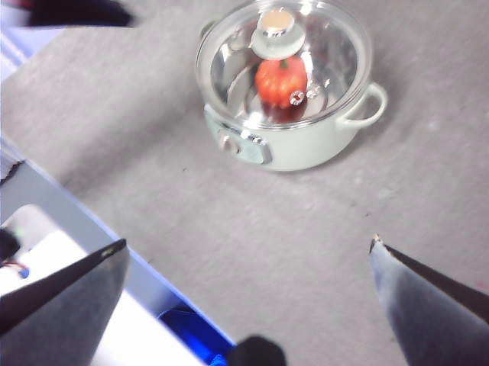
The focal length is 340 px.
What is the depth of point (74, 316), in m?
0.094
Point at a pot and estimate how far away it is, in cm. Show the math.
Location: (306, 144)
Opposite edges: (204, 107), (372, 56)
Span in pixels = sqrt((372 - 204)^2 + (107 - 56)^2) = 176 px
True span ≈ 23.6 cm
Depth = focal length * true span / span in pixels = 340 * 23.6 / 176 = 45.6 cm
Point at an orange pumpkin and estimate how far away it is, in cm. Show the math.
Location: (281, 83)
Opposite edges: (256, 86), (306, 79)
Span in pixels = sqrt((306 - 256)^2 + (86 - 79)^2) = 50 px
True span ≈ 7.8 cm
Depth = focal length * true span / span in pixels = 340 * 7.8 / 50 = 53.0 cm
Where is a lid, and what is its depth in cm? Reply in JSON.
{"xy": [325, 46], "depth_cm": 53.2}
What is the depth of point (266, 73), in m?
0.507
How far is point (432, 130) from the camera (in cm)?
54.2
